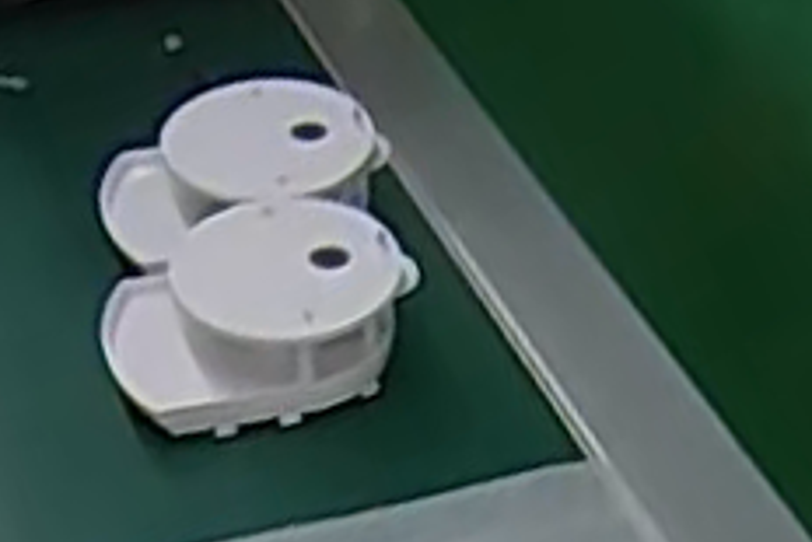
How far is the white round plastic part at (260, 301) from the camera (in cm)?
55.7
